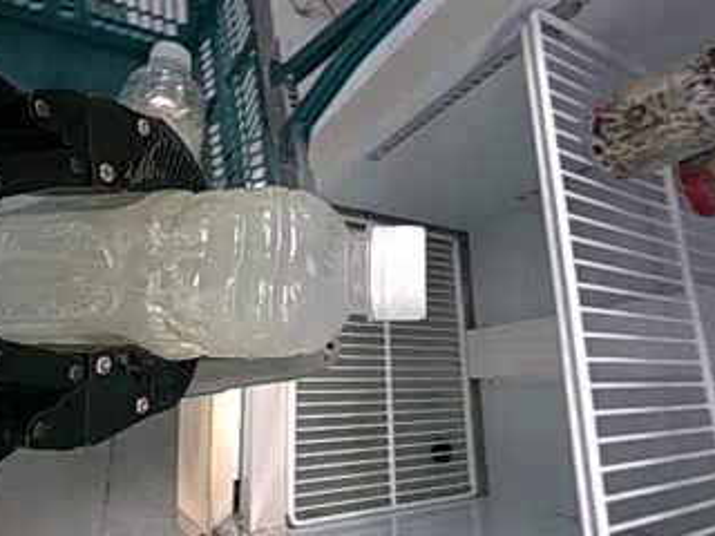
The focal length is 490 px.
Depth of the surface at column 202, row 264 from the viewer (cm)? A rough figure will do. 14
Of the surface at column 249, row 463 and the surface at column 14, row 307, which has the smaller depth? surface at column 14, row 307
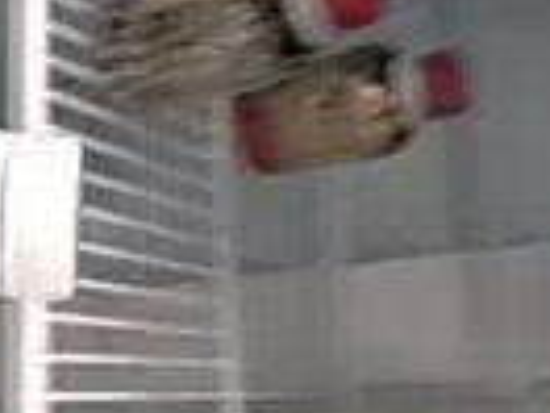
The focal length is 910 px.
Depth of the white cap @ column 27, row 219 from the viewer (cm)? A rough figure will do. 15
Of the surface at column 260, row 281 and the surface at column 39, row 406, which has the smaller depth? surface at column 39, row 406
